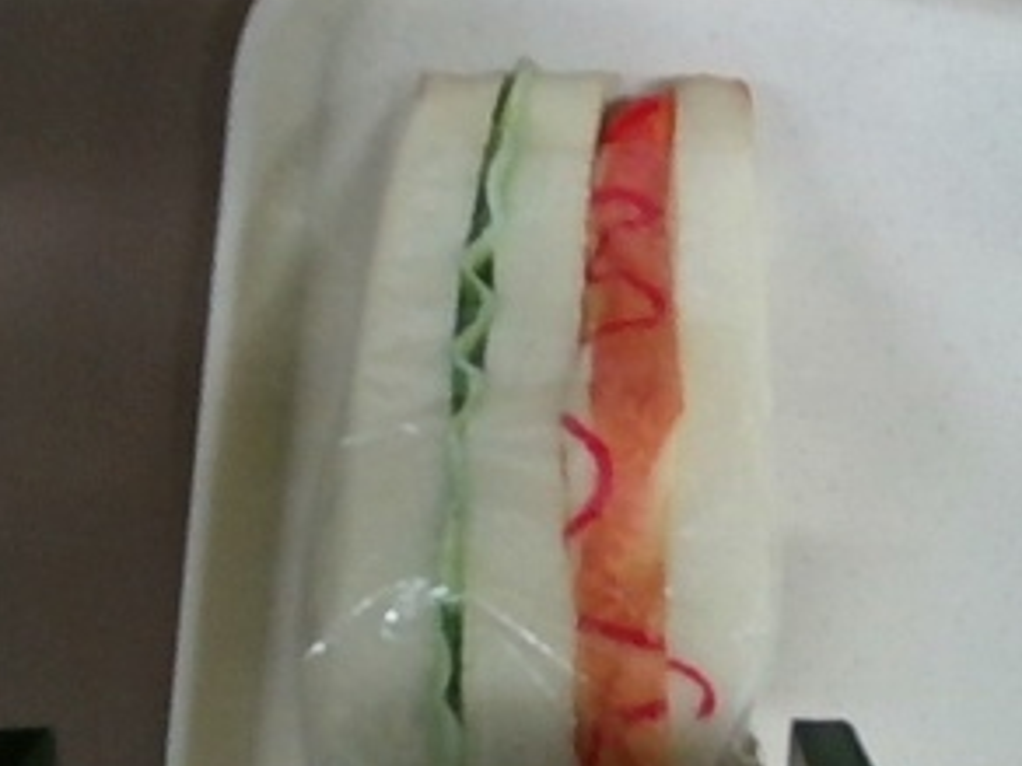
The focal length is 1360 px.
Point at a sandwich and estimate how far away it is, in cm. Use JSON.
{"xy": [551, 547], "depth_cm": 15.5}
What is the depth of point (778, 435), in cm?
21.4
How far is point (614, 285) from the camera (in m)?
0.175
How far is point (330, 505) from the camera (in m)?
0.159
